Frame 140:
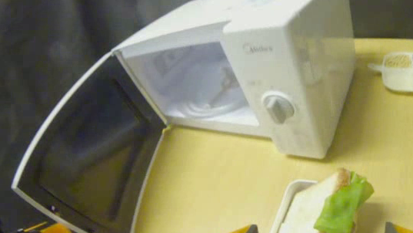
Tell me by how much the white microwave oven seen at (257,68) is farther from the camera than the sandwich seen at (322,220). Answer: It's 99mm farther away.
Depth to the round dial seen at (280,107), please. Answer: 285mm, roughly.
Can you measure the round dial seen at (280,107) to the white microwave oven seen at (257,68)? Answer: Just about 61mm.
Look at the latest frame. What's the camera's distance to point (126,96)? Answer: About 538mm from the camera.
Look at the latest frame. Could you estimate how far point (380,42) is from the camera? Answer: Roughly 465mm from the viewpoint.
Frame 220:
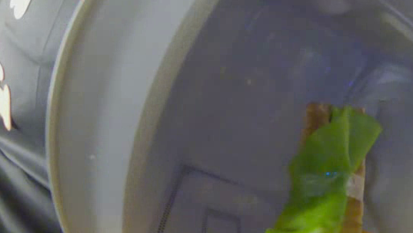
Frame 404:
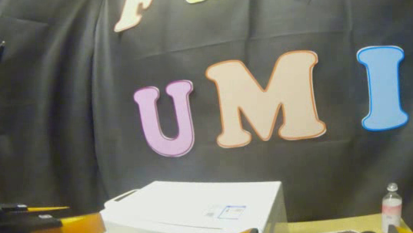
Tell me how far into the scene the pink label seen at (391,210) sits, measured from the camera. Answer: That's 468mm.
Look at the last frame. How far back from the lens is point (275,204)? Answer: Roughly 489mm.
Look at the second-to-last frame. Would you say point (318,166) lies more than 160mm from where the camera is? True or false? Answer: false
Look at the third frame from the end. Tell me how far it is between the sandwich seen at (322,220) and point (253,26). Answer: Roughly 214mm.
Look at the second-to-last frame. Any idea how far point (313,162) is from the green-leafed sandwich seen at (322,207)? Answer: About 25mm.
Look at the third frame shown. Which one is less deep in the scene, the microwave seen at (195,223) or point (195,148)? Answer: The microwave seen at (195,223), I think.
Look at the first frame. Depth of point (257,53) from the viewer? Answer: 250mm or so.
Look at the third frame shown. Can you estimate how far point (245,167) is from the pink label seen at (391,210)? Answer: Approximately 468mm.
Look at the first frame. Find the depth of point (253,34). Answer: 235mm, roughly.
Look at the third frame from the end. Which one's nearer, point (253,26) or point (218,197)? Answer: Should be point (253,26).
